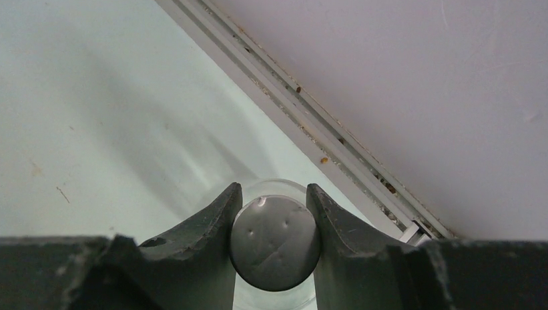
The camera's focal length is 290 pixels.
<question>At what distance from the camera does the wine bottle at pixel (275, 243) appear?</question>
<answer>~102 mm</answer>
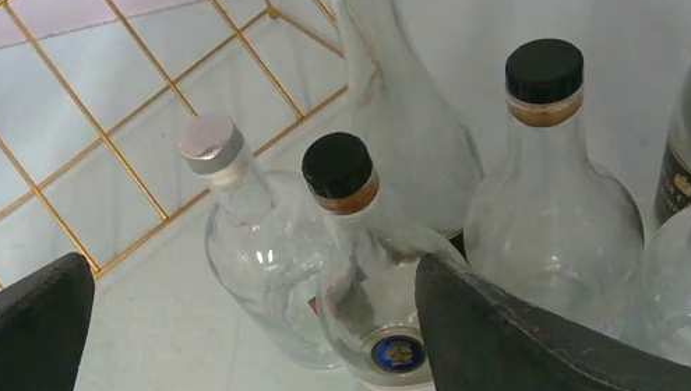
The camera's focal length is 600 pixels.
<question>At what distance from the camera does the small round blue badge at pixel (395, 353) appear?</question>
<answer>~315 mm</answer>
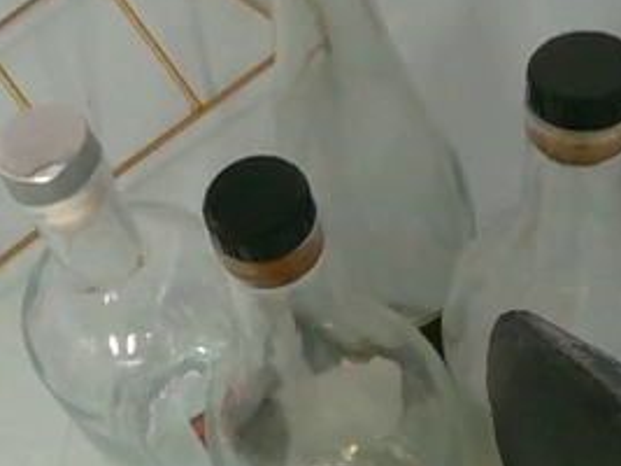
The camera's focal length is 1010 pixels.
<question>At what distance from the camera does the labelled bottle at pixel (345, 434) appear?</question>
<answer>~310 mm</answer>
